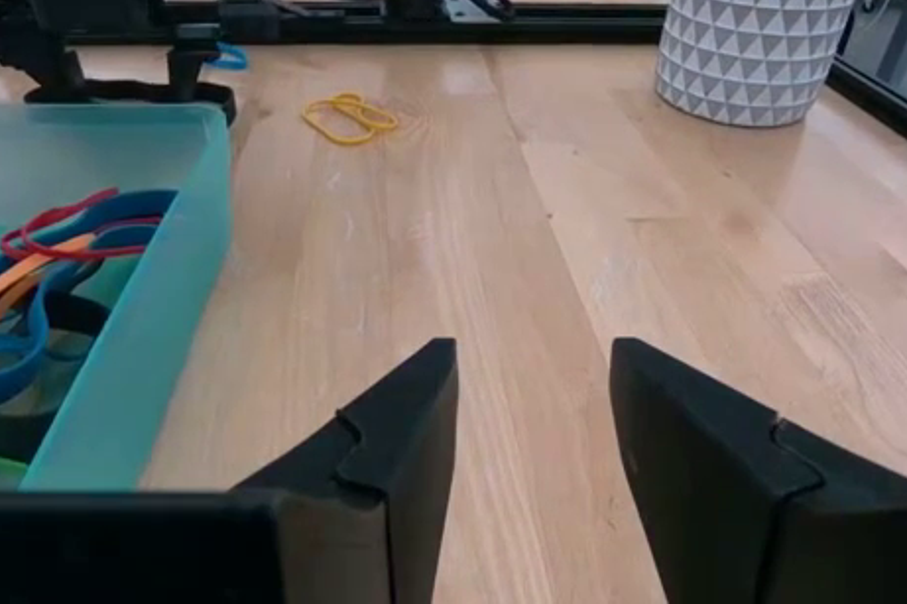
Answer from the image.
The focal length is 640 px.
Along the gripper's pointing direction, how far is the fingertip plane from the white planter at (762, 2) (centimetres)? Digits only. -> 36.9
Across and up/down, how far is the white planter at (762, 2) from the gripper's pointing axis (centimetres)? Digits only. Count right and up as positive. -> 18.8, 6.4
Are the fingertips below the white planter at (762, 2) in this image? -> yes
